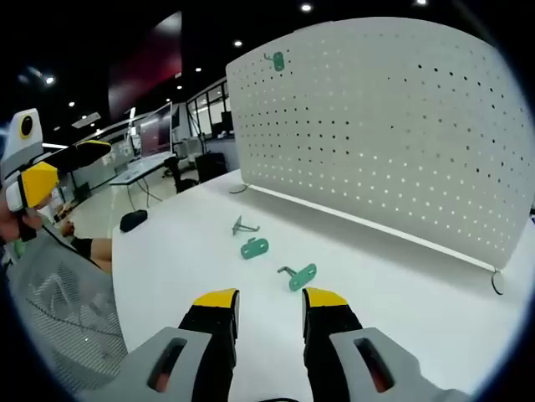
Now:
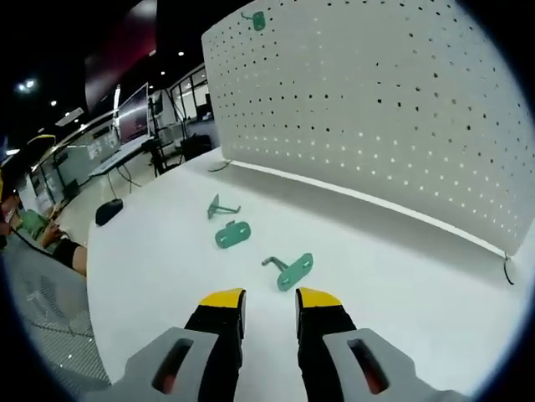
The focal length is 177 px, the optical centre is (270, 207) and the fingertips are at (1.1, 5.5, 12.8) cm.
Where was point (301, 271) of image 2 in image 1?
[307, 277]
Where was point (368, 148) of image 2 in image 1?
[369, 181]
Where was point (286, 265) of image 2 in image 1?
[295, 271]
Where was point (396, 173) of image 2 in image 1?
[393, 203]
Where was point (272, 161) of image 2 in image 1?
[286, 188]
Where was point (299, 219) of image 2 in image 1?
[308, 238]
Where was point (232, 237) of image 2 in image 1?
[254, 250]
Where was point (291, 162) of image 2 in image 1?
[302, 189]
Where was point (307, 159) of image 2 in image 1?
[316, 188]
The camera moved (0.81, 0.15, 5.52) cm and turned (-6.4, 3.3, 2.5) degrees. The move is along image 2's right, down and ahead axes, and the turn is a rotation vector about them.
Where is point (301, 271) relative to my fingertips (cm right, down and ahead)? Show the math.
Match in image 1: (307, 277)
Lens distortion: too large to triangulate
Estimated depth: about 15.6 cm
Right of the camera: about 2.9 cm
Down from the camera: about 6.0 cm
Offset = (right, down, depth) - fingertips = (2.9, 6.0, 15.6) - (1.1, 5.5, 12.8) = (1.8, 0.5, 2.8) cm
Between the fingers? no
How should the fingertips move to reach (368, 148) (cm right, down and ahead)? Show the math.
Match in image 1: (369, 181)
Lens distortion: too large to triangulate
Estimated depth: about 20.8 cm
Right of the camera: about 13.5 cm
Down from the camera: about -8.1 cm
Offset = (right, down, depth) - fingertips = (13.5, -8.1, 20.8) - (1.1, 5.5, 12.8) = (12.4, -13.6, 8.0) cm
Between the fingers? no
